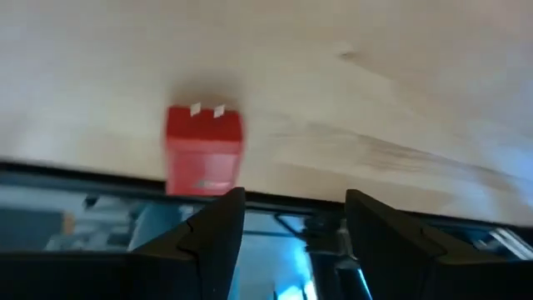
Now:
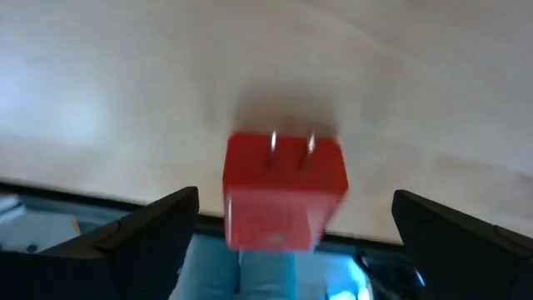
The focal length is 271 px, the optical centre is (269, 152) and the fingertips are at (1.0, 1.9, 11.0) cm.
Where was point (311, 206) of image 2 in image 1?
[223, 154]
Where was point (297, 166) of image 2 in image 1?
[213, 126]
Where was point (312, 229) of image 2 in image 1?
[228, 175]
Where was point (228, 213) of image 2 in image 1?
[169, 163]
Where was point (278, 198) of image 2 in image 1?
[202, 149]
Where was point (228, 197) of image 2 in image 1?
[170, 150]
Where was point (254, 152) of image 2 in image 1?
[184, 118]
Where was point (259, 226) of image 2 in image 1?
[190, 171]
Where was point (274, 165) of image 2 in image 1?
[198, 125]
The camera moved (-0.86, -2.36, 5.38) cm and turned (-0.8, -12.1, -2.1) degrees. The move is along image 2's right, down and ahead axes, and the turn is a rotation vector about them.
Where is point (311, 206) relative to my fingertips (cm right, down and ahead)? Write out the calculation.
In image 1: (223, 154)
Lens distortion: small
Without the rotation = (223, 154) rotated by (0.8, 12.1, 2.1) degrees = (281, 150)
Parallax in y = 150 - 206 = -56 px
Pixels from centre = 150 - 152 = -2 px
Depth = (focal length * move down - pixels from centre * move ahead) / parallax = (271 * (-2.36) - (-2) * 5.38) / (-56) = (-639.56 - (-10.76)) / (-56) = -628.8 / (-56) = 11.2 cm
Right of the camera = (x - centre x) * depth / focal length = (311 - 269) * 11.2 / 271 = 1.7 cm
Down from the camera = (y - centre y) * depth / focal length = (206 - 152) * 11.2 / 271 = 2.2 cm
Offset = (right, down, depth) - fingertips = (1.7, 2.2, 11.2) - (1.0, 1.9, 11.0) = (0.7, 0.3, 0.2) cm
Between the fingers? yes
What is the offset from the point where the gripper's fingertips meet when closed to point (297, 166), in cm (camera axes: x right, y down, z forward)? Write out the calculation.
In image 1: (213, 126)
Lens distortion: small
Without the rotation = (213, 126) rotated by (0.8, 12.1, 2.1) degrees = (272, 122)
Parallax in y = 122 - 166 = -44 px
Pixels from centre = 122 - 152 = -30 px
Depth = (focal length * move down - pixels from centre * move ahead) / parallax = (271 * (-2.36) - (-30) * 5.38) / (-44) = (-639.56 - (-161.4)) / (-44) = -478.16 / (-44) = 10.9 cm
Right of the camera = (x - centre x) * depth / focal length = (297 - 269) * 10.9 / 271 = 1.1 cm
Down from the camera = (y - centre y) * depth / focal length = (166 - 152) * 10.9 / 271 = 0.6 cm
Offset = (right, down, depth) - fingertips = (1.1, 0.6, 10.9) - (1.0, 1.9, 11.0) = (0.1, -1.3, -0.1) cm
Between the fingers? maybe
